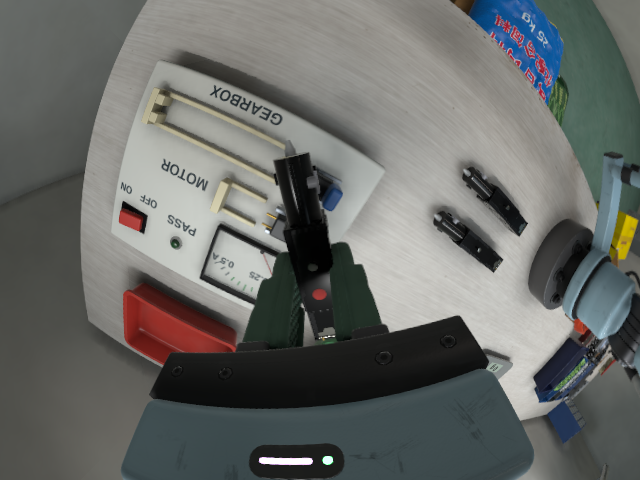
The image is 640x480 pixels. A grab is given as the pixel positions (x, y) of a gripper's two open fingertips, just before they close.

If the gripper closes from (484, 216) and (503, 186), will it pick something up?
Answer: Yes

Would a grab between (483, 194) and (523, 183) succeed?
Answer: No

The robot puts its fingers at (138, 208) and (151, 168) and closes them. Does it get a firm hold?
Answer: No

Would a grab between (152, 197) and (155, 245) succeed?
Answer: No

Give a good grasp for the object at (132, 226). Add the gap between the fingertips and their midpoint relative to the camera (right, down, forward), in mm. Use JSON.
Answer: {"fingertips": [[130, 232], [134, 201]], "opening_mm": 38, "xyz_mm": [-197, -24, 205]}

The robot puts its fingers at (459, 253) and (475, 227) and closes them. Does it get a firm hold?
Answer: Yes

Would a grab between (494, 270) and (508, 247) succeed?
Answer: No

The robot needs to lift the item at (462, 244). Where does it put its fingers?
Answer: [[456, 254], [477, 225]]

